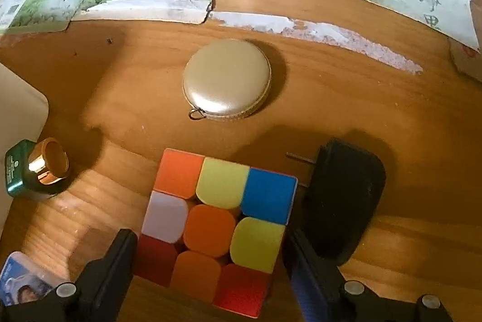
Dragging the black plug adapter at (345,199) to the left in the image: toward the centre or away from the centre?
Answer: Toward the centre.
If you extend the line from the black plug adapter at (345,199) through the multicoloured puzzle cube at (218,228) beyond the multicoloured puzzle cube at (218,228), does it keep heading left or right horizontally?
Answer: Left.
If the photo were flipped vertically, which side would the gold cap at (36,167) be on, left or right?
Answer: Left.
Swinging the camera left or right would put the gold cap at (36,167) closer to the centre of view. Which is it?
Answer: Left.
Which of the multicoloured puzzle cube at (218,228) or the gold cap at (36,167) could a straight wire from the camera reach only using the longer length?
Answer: The gold cap.
